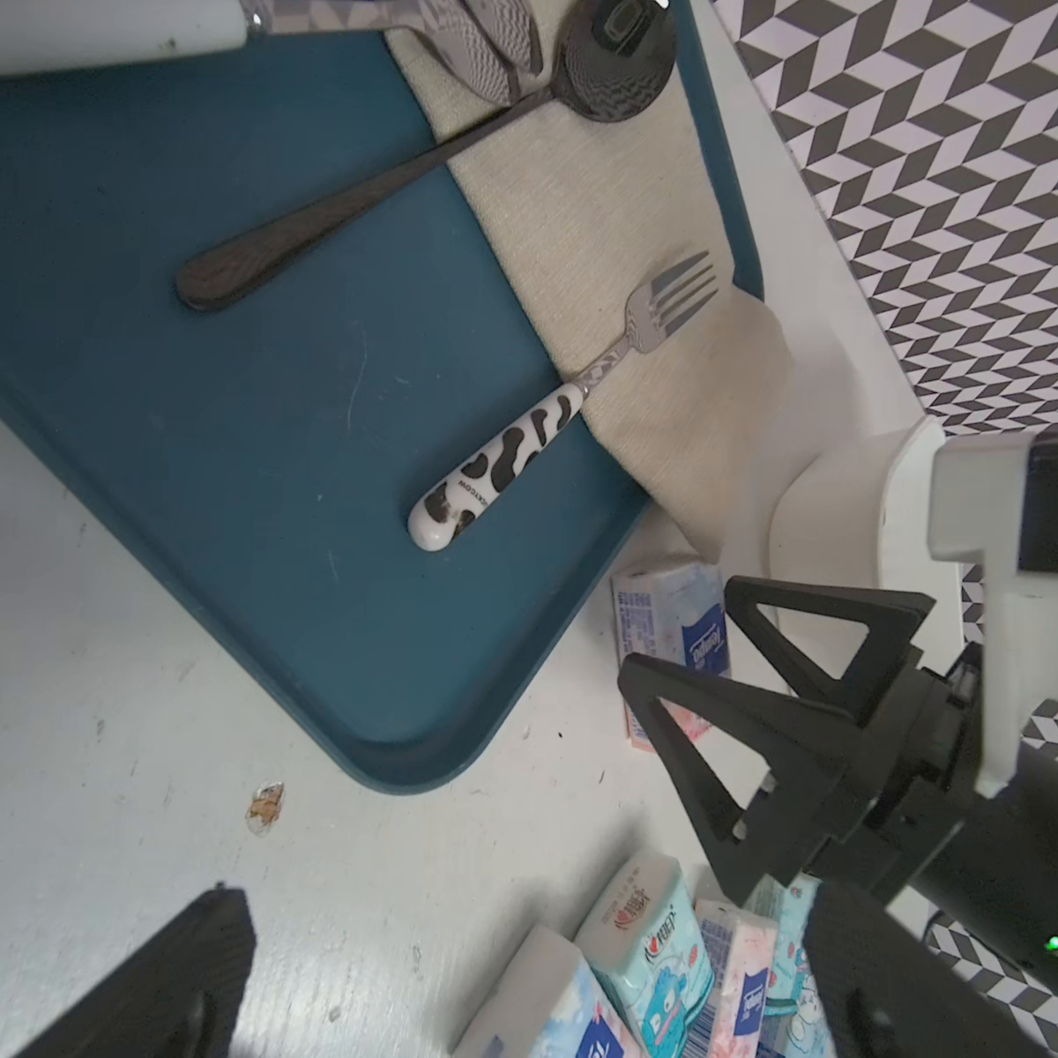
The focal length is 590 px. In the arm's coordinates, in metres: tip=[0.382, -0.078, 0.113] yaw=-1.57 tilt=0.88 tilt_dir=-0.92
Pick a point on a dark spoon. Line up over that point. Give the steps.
Dark spoon: pixel (383, 182)
Spot straight below the gripper: (254, 760)
Error right in the picture ≈ 0.028 m
Error up in the picture ≈ 0.154 m
Picture right, in the arm's axes = (cos(yaw), sin(yaw)) = (cos(-1.57), sin(-1.57)) = (0.001, -1.000)
Picture up, in the arm's axes = (-sin(yaw), cos(yaw)) = (1.000, 0.001)
Move = error right × picture right + error up × picture up = 0.028 × (0.001, -1.000) + 0.154 × (1.000, 0.001) = (0.154, -0.028) m
Target = tip + move = (0.382, -0.078) + (0.154, -0.028) = (0.536, -0.106) m
Length of the move = √(0.154² + (-0.028)²) = 0.157 m
Already lined up (within 0.02 m)? 0.157 ≥ 0.02, so no
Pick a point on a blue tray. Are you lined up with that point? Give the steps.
Blue tray: pixel (154, 367)
Spot straight below the gripper: (254, 760)
Error right in the picture ≈ -0.028 m
Error up in the picture ≈ 0.094 m
Picture right, in the arm's axes = (cos(yaw), sin(yaw)) = (cos(-1.57), sin(-1.57)) = (0.001, -1.000)
Picture up, in the arm's axes = (-sin(yaw), cos(yaw)) = (1.000, 0.001)
Move = error right × picture right + error up × picture up = -0.028 × (0.001, -1.000) + 0.094 × (1.000, 0.001) = (0.094, 0.028) m
Target = tip + move = (0.382, -0.078) + (0.094, 0.028) = (0.476, -0.050) m
Length of the move = √(0.094² + 0.028²) = 0.098 m
Lined up (within 0.02 m)? 0.098 ≥ 0.02, so no
